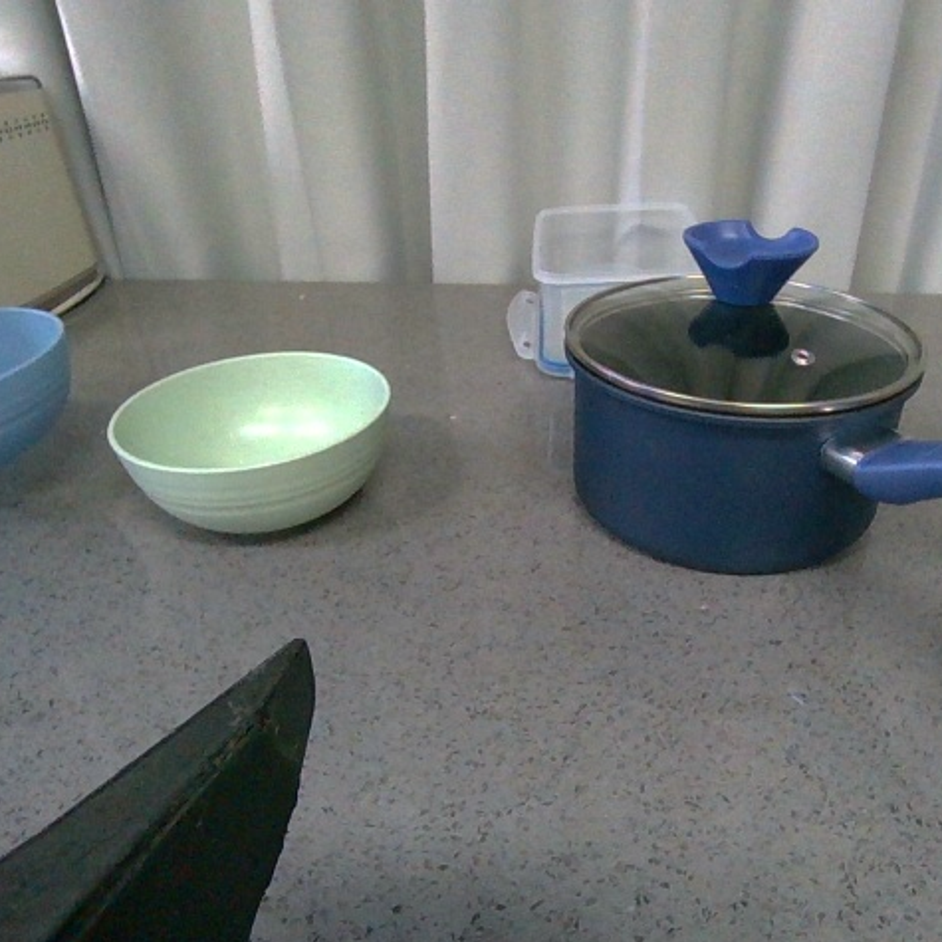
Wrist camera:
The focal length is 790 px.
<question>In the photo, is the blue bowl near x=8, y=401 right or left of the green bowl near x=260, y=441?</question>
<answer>left</answer>
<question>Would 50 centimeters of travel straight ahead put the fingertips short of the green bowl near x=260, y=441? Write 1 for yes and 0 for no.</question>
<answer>0</answer>
